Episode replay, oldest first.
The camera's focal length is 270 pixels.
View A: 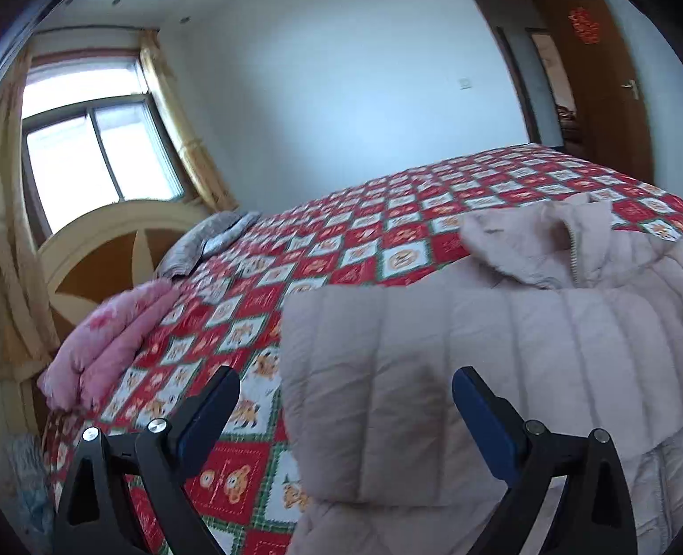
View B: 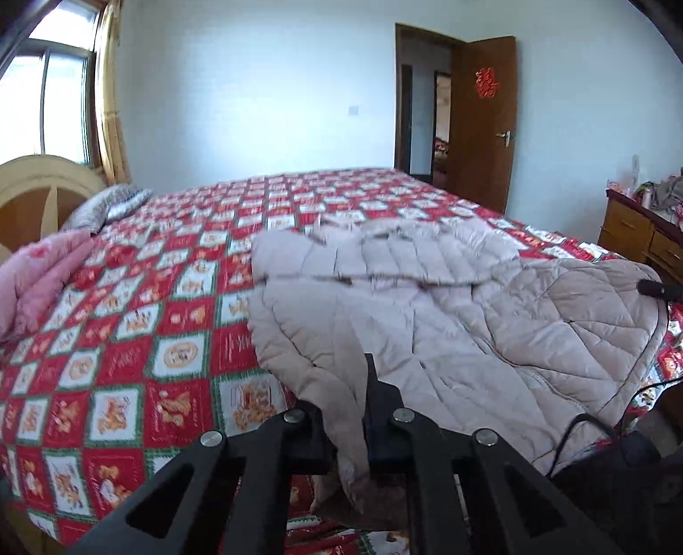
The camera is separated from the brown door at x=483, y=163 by 2.279 m.
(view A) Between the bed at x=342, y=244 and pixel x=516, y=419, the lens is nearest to pixel x=516, y=419.
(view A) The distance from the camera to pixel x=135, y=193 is 1.276 m.
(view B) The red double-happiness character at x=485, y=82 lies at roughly 1.852 m from the camera.
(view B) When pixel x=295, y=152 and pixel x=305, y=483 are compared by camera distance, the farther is pixel x=295, y=152.
